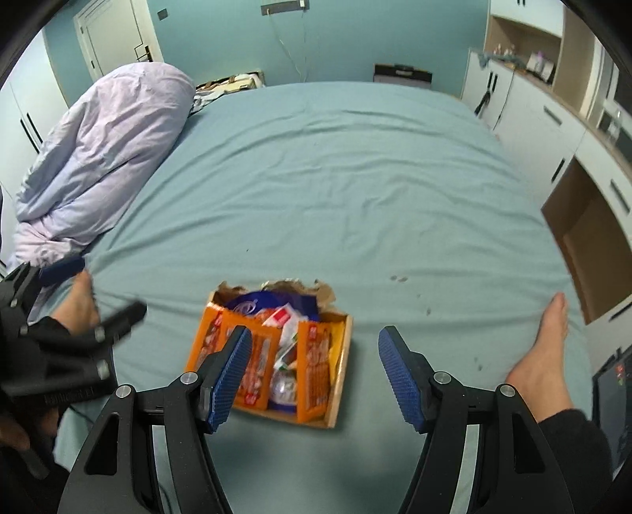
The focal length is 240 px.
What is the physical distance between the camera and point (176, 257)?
44.5cm

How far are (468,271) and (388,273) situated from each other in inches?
5.35

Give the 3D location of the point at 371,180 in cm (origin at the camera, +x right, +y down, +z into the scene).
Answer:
(12.4, -19.2, 50.5)

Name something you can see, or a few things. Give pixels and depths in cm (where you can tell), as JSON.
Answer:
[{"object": "bed", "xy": [336, 189], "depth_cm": 49.5}, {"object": "box", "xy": [340, 379]}, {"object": "white wrapper", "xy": [284, 320]}, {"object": "blue bag", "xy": [252, 304]}]

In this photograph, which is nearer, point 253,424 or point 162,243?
point 253,424

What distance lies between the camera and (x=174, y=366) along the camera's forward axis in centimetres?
30.4

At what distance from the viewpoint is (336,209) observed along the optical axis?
0.46 metres

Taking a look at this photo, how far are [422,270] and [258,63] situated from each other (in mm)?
1923

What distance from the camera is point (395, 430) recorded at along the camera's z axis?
22.2 centimetres

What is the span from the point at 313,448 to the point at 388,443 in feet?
0.28

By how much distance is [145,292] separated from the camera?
40.1cm

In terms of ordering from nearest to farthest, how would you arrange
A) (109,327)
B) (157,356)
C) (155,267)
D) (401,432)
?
(109,327)
(401,432)
(157,356)
(155,267)

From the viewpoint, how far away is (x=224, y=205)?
20.16 inches

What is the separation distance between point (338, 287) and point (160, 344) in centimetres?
30.5

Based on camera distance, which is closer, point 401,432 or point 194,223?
point 401,432

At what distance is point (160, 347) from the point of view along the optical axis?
325 mm

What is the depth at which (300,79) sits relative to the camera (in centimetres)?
139.7

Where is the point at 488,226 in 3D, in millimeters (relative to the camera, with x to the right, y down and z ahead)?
(339, -80, 383)
